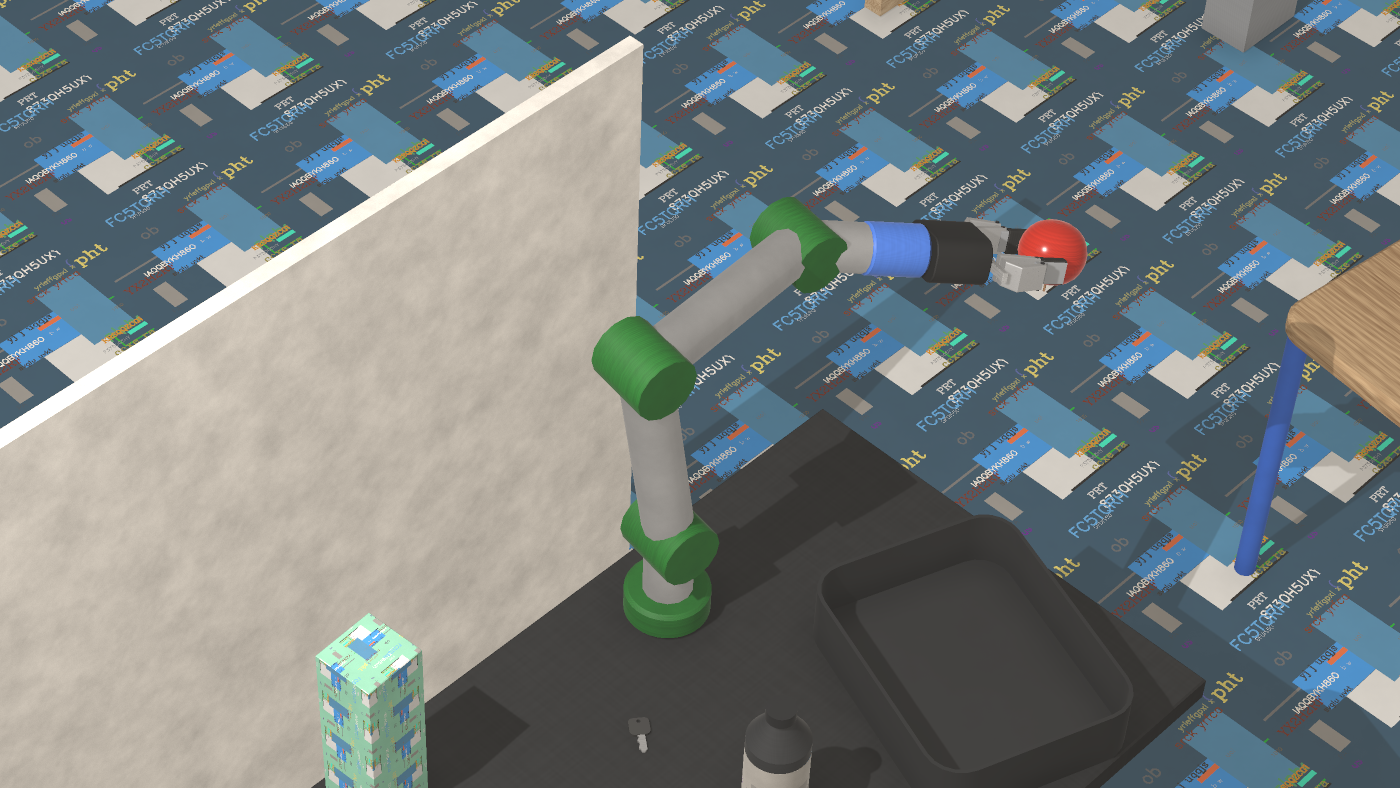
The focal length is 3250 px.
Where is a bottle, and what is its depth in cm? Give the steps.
Pixel: (777, 747)
Edges: (745, 740), (811, 744)
Size in pixels = √((811 - 745)² + (744 - 740)²) = 66 px
Real size ≈ 6.2 cm
Distance from the camera = focal length × real size / size in pixels = 3250 × 6.2 / 66 = 305.3 cm
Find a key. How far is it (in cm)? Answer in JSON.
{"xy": [640, 731], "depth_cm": 318.4}
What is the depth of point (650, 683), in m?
3.23
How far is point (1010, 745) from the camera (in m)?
3.19
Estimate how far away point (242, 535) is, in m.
3.35
